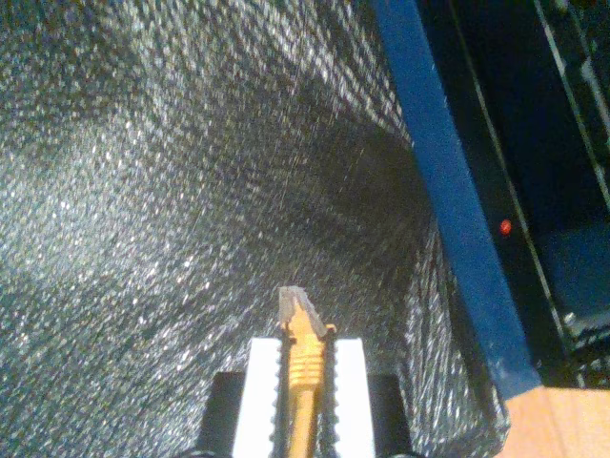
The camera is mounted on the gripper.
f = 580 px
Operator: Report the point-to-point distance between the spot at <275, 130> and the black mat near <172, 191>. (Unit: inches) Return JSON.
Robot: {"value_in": 3.6}
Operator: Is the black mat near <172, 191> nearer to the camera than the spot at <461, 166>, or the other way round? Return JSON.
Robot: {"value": "black mat near <172, 191>"}
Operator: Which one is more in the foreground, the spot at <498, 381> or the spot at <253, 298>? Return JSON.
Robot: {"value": "spot at <253, 298>"}
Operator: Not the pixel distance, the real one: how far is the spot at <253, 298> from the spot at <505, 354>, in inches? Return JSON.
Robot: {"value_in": 9.6}
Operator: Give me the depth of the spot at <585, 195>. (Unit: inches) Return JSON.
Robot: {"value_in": 17.4}
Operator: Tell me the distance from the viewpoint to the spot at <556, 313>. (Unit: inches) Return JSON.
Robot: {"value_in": 19.6}
